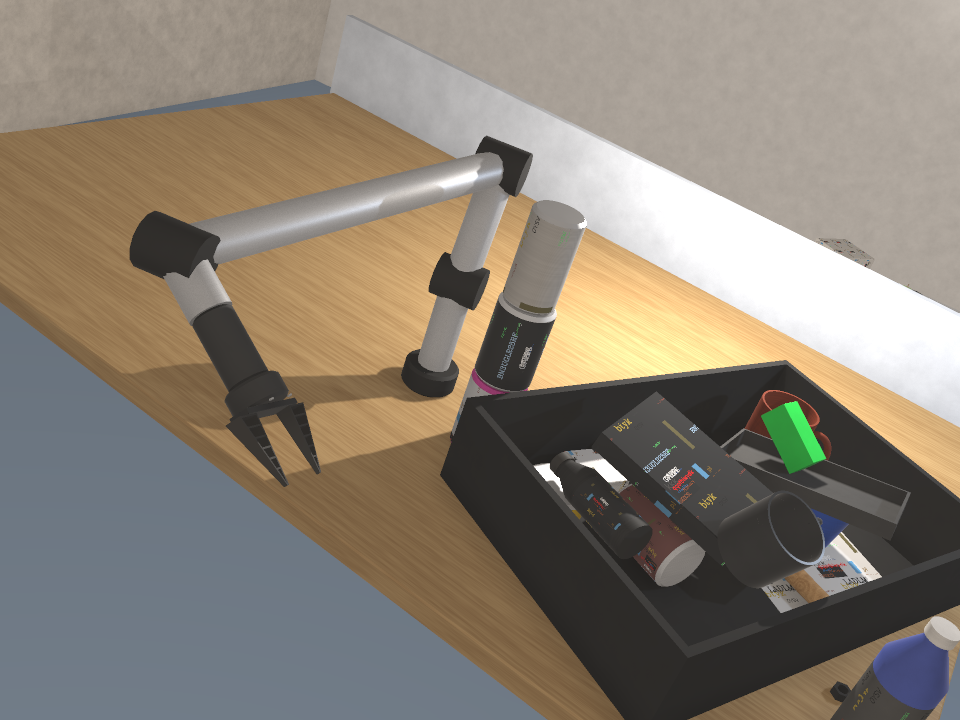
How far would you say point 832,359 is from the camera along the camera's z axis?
1.854 meters

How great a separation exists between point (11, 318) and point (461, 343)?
182.8 cm

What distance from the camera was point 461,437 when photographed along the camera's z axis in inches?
45.82

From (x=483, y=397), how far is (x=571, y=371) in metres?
0.389

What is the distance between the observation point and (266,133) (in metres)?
1.976

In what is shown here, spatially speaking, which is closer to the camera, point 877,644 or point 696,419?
point 877,644

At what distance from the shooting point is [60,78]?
3811 millimetres

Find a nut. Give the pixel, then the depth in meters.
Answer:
[840,691], 1.091 meters

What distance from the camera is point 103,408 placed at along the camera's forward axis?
256.7 cm

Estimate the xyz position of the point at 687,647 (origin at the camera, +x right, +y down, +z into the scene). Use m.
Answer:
(0.192, 0.266, 0.904)

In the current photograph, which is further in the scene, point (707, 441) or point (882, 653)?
point (707, 441)

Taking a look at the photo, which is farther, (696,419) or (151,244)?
(696,419)

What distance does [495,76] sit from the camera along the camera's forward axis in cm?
484.9

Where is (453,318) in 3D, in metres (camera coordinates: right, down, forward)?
(-0.035, -0.055, 1.296)

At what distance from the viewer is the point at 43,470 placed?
91.29 inches

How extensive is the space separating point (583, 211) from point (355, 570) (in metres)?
1.174

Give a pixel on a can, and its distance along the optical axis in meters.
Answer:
(512, 347), 1.167 meters

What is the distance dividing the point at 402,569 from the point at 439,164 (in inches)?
18.57

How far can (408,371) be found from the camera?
4.395 feet
